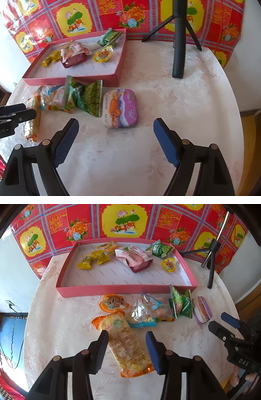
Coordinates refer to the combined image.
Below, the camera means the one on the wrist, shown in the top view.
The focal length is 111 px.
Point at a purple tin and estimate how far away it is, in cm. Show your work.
Location: (119, 108)
Edges: (102, 110), (137, 107)
Span in the image = √((137 - 102)² + (110 - 107)²) = 35 px
True span ≈ 4.7 cm
Depth = focal length × true span / span in the image = 111 × 4.7 / 35 = 14.9 cm
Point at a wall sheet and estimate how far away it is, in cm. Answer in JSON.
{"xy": [108, 0], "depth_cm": 20.4}
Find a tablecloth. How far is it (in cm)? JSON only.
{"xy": [180, 112], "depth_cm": 14.4}
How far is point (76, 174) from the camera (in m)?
0.113
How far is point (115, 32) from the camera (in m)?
0.249
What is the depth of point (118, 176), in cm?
10.8
